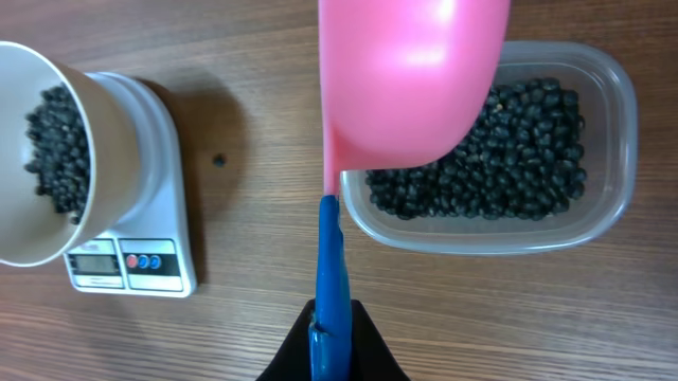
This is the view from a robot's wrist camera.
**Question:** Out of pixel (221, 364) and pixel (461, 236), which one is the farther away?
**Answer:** Pixel (221, 364).

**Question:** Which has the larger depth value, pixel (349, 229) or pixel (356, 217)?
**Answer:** Pixel (349, 229).

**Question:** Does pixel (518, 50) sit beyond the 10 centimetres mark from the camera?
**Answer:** Yes.

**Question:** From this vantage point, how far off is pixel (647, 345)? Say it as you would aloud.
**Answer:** Twenty-five centimetres.

